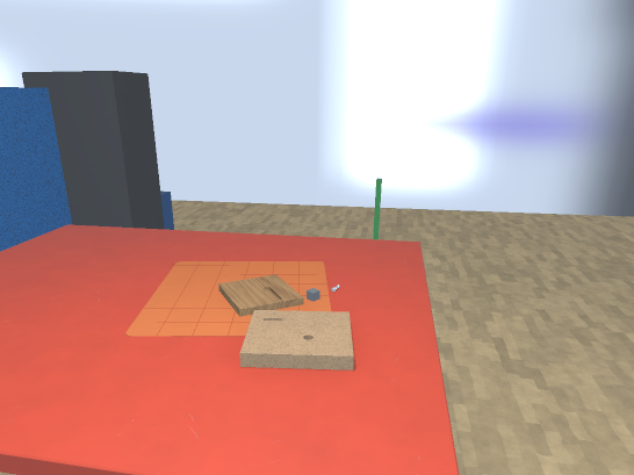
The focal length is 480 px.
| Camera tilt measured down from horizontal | 16 deg |
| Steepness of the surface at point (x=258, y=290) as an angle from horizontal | 0 deg |
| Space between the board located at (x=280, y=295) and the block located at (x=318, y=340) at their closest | 2.9 centimeters |
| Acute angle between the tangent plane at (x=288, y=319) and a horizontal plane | 0 deg |
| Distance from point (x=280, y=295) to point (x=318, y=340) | 19.0 centimeters |
